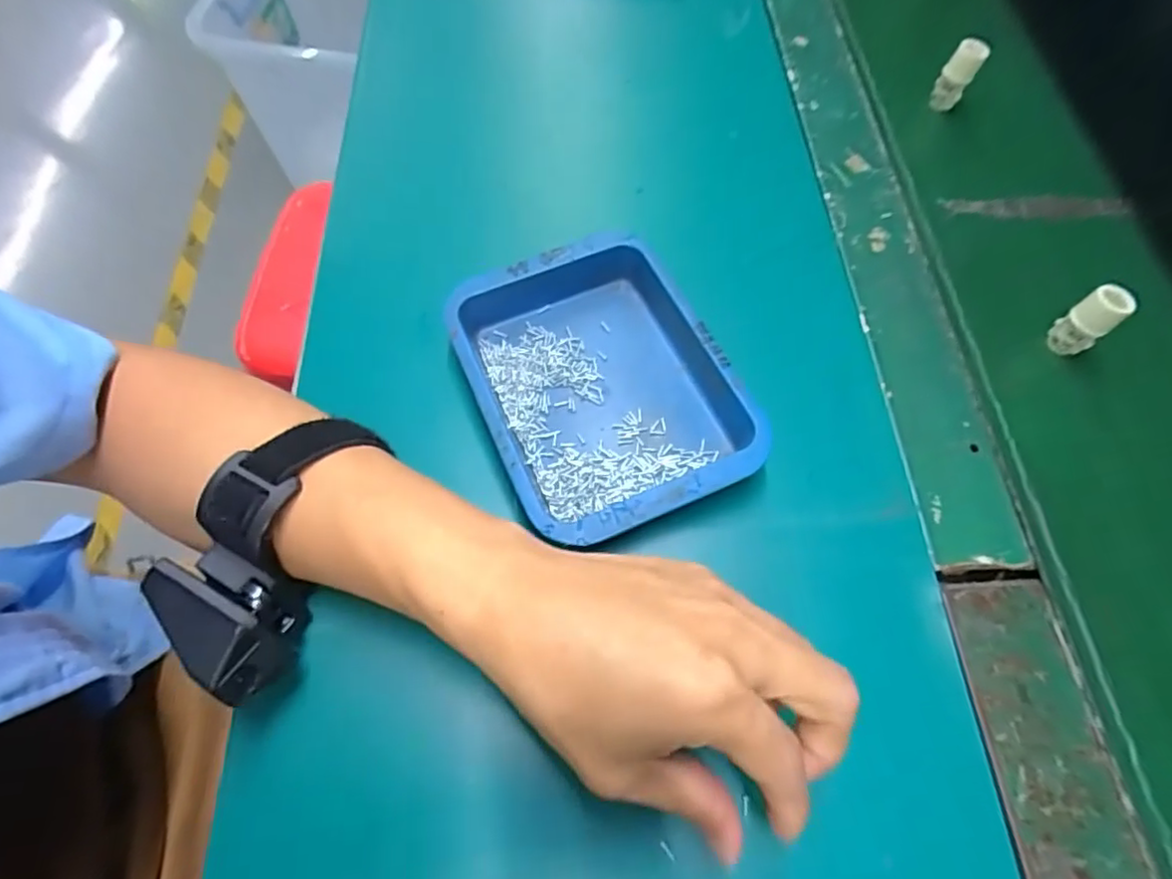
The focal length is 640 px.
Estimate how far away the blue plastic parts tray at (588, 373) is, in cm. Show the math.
Edge pixels: (552, 250), (664, 514)
True span ≈ 14.4 cm
Span in pixels = √((664 − 552)² + (514 − 250)²) = 287 px
Depth = focal length × true span ÷ span in pixels = 640 × 14.4 ÷ 287 = 32.1 cm
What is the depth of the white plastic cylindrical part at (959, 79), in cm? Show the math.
Edge pixels: (981, 39), (933, 110)
True span ≈ 5.9 cm
Span in pixels = √((981 − 933)² + (110 − 39)²) = 86 px
Depth = focal length × true span ÷ span in pixels = 640 × 5.9 ÷ 86 = 43.9 cm
